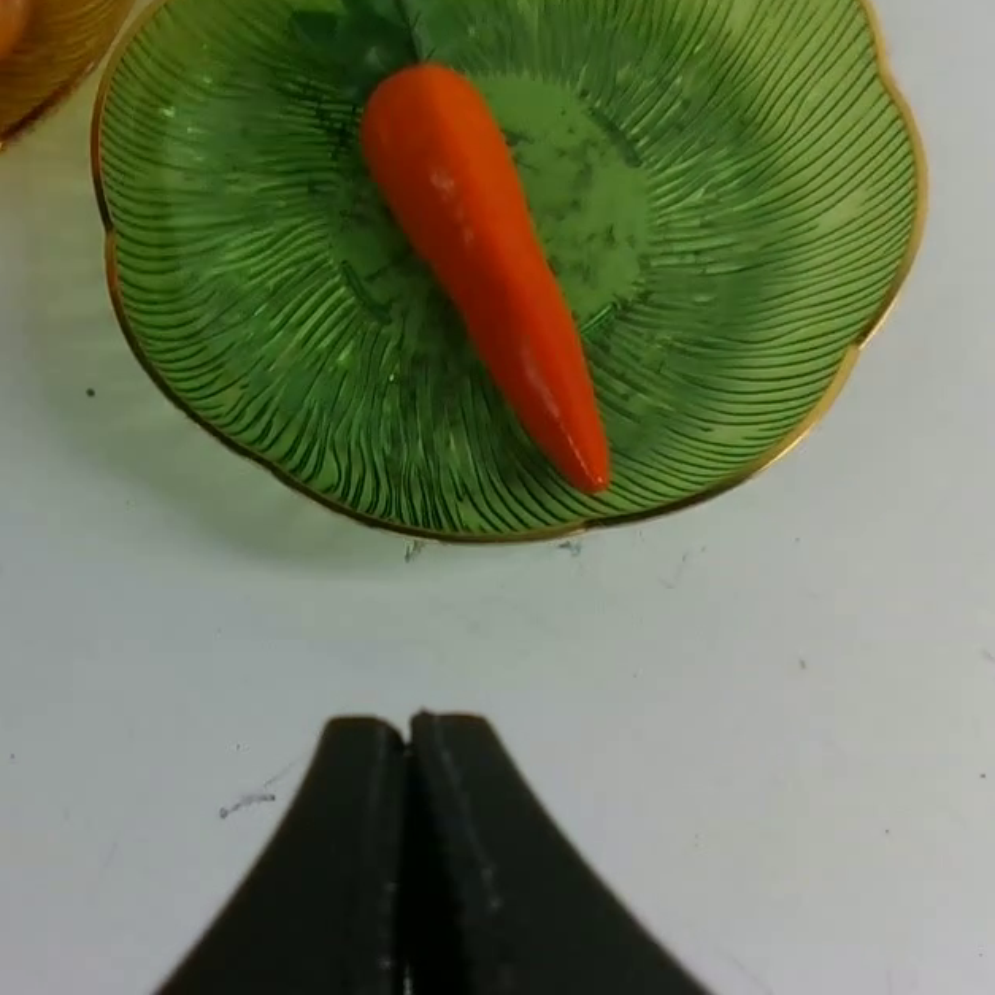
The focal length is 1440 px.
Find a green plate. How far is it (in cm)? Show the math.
Location: (662, 37)
Endpoints: (97, 196), (922, 196)
Size in the image = 922 - 97 = 825 px
Actual size: about 23.6 cm
Distance = focal length * actual size / size in the image = 1440 * 23.6 / 825 = 41.2 cm
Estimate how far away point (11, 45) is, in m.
0.437
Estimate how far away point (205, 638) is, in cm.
41.2
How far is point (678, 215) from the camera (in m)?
0.439
